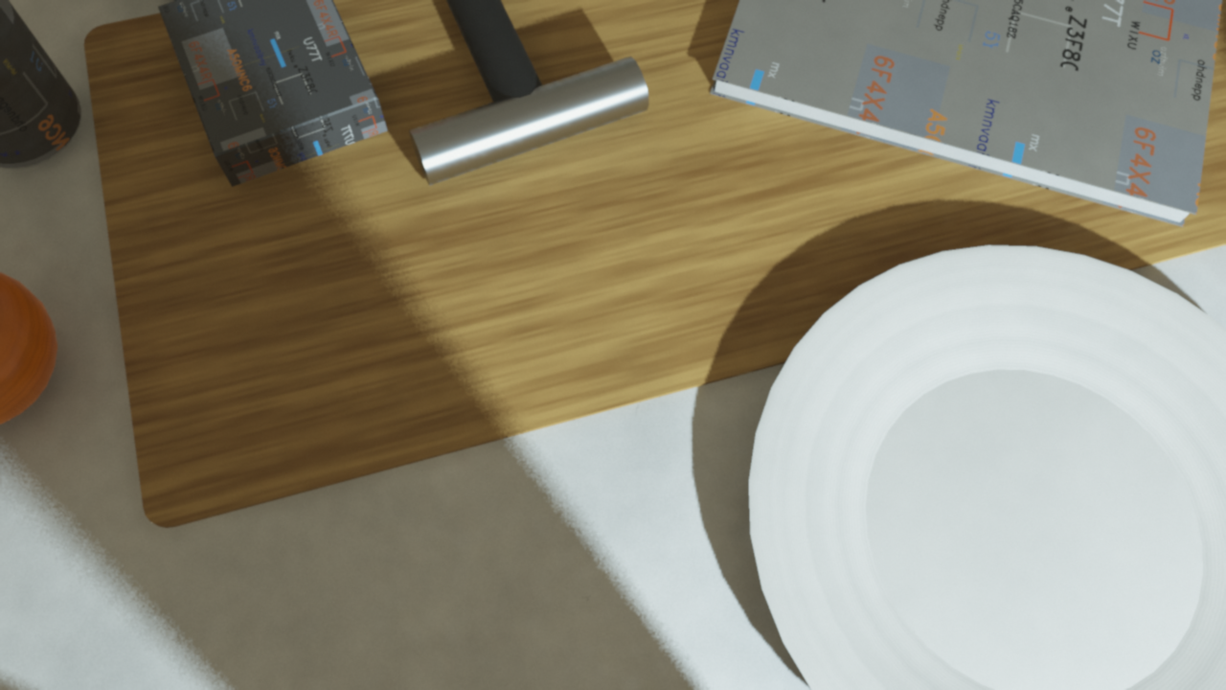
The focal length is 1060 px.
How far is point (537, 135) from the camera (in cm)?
49.0
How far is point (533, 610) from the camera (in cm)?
42.7
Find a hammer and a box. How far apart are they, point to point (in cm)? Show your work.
Hammer: pixel (520, 100), depth ≈ 48.8 cm
Box: pixel (272, 80), depth ≈ 48.7 cm
Gap in the image plane ≈ 11.4 cm
Depth gap = 48.8 − 48.7 = 0.1 cm
Distance = √(gap in the image plane² + depth gap²) = √(11.4² + 0.1²) = 11.4 cm
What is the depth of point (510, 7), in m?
0.541
